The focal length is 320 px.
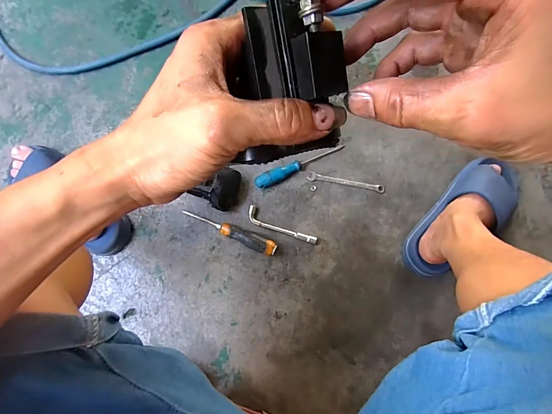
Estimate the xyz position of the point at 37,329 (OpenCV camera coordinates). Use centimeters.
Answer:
(-16.0, 8.2, 21.6)

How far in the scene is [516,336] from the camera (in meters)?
0.25

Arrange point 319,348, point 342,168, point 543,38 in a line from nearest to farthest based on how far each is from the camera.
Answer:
point 543,38, point 319,348, point 342,168

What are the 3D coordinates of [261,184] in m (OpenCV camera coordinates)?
(-0.028, -0.044, 0.622)

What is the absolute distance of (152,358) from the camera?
0.993 feet

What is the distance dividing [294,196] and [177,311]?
312 mm

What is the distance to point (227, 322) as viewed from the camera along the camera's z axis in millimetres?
599

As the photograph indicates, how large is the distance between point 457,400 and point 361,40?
267 mm

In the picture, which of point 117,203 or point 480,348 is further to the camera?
point 480,348

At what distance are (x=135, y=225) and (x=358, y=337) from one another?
478 millimetres

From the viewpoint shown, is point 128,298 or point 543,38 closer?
point 543,38

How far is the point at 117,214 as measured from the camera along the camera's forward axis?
183 mm

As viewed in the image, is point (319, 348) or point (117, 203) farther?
point (319, 348)

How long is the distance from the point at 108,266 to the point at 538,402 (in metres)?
0.64

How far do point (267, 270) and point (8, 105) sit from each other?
658mm

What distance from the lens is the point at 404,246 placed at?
2.059ft

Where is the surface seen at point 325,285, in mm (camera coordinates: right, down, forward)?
(95, 151, 615)

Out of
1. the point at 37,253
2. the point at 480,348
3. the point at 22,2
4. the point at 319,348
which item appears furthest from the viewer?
the point at 22,2

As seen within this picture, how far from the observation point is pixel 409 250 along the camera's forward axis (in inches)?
24.21

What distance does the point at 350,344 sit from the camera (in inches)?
23.56

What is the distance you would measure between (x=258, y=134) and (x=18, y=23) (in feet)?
2.90

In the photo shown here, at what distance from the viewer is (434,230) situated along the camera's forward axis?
1.886ft

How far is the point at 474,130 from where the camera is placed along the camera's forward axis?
5.31 inches
